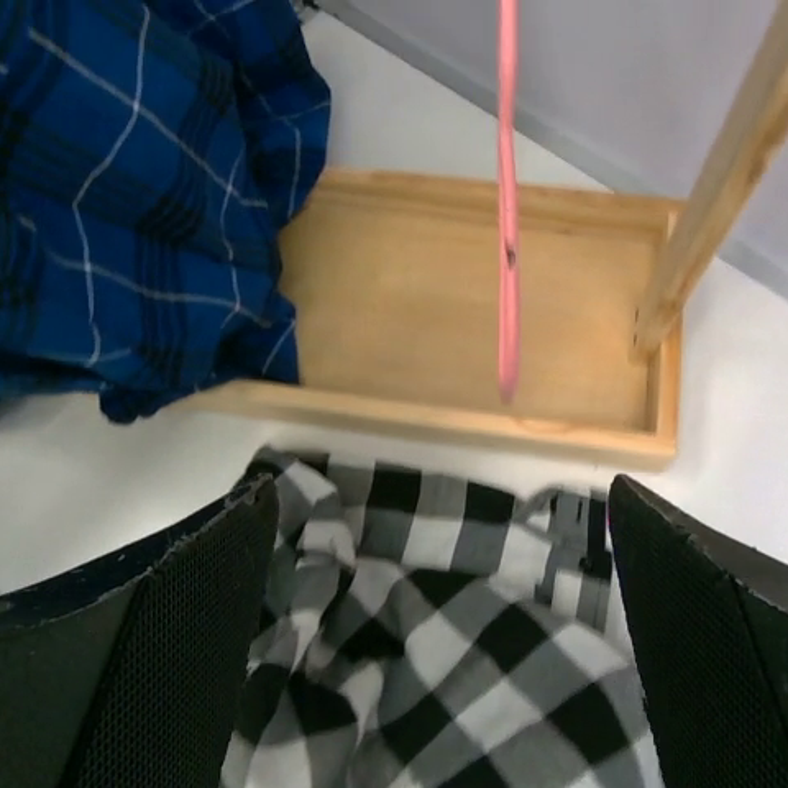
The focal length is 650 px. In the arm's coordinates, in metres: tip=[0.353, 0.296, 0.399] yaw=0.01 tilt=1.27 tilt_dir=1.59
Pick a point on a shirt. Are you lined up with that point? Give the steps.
Shirt: pixel (442, 657)
Where the gripper would land, going straight down: (458, 610)
Error right in the picture ≈ -0.010 m
Error up in the picture ≈ -0.032 m
Picture right, in the arm's axes = (cos(yaw), sin(yaw)) = (cos(0.01), sin(0.01)) = (1.000, 0.010)
Picture up, in the arm's axes = (-sin(yaw), cos(yaw)) = (-0.010, 1.000)
Move = error right × picture right + error up × picture up = -0.010 × (1.000, 0.010) + (-0.032) × (-0.010, 1.000) = (-0.010, -0.032) m
Target = tip + move = (0.353, 0.296) + (-0.010, -0.032) = (0.343, 0.264) m
Length of the move = √((-0.010)² + (-0.032)²) = 0.034 m
Lined up (within 0.02 m)? 0.034 ≥ 0.02, so no
